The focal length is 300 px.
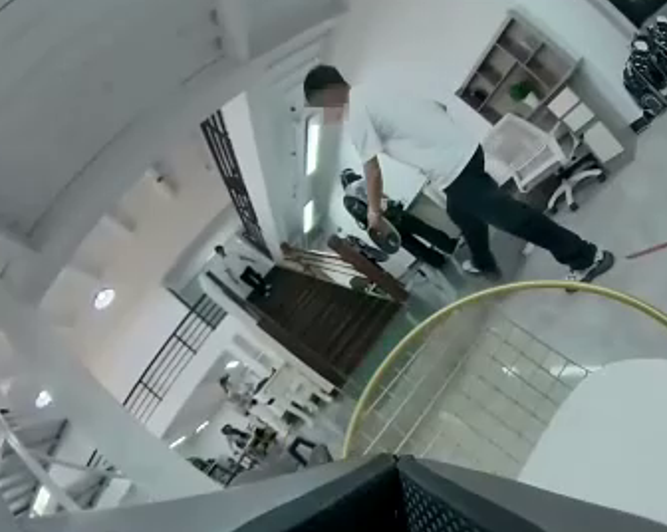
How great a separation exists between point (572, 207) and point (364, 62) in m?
2.313

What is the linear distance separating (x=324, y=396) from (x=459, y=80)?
3.384 meters

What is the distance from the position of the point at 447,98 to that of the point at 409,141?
164.5 cm

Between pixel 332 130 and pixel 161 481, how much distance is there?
386.3 centimetres

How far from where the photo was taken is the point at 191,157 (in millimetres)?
7045

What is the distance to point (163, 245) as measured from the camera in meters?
6.776

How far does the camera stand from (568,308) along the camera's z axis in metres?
1.062

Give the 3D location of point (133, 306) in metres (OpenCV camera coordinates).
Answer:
(-4.547, 0.809, 6.457)

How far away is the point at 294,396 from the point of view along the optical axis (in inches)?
137.87

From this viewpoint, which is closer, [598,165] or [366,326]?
[598,165]

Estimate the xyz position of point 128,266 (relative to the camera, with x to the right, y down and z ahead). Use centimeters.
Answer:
(-466.5, -6.6, 648.6)

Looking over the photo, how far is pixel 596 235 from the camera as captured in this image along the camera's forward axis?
1.189m

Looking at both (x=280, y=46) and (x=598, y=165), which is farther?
(x=280, y=46)

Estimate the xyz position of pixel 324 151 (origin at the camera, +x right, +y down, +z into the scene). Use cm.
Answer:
(-15.8, -161.6, 424.1)

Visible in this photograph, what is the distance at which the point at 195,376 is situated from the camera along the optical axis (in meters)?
5.940

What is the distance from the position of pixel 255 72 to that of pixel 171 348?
5.943 m

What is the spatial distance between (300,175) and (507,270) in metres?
3.402

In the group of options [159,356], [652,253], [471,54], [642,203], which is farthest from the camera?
[159,356]

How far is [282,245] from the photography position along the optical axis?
544.3 cm

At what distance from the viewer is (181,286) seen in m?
7.079

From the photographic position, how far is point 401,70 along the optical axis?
8.103 feet

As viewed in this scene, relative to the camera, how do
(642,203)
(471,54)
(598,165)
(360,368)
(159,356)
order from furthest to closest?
(159,356)
(360,368)
(471,54)
(598,165)
(642,203)
